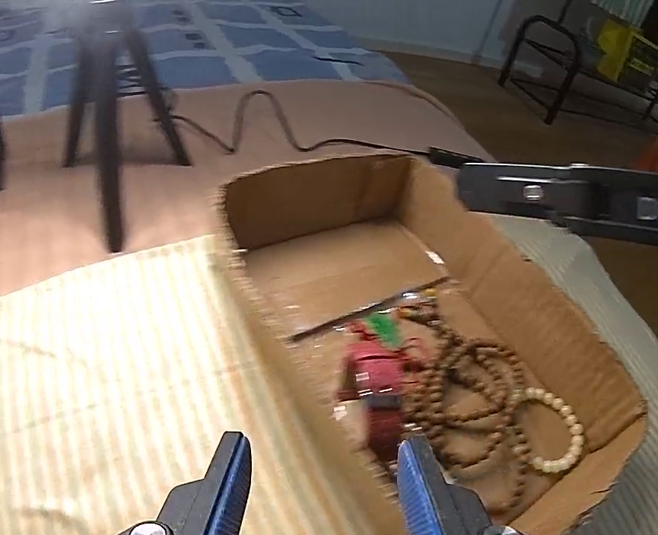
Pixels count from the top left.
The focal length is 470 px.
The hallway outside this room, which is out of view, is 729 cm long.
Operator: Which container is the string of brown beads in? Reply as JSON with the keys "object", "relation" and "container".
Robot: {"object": "string of brown beads", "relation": "in", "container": "cardboard box"}
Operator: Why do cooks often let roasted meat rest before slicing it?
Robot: Resting helps the meat hold on to its juices when it is cut.
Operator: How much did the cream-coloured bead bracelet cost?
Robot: Can't tell from the photo.
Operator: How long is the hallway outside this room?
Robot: The hallway is 729 cm long.
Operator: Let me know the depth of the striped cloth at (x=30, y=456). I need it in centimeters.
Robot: I'd say 19.3 centimeters.
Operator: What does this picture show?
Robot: An open cardboard box holding beads and a red item sits on striped fabric, with black tripod legs behind it and gripper fingers at the bottom edge.
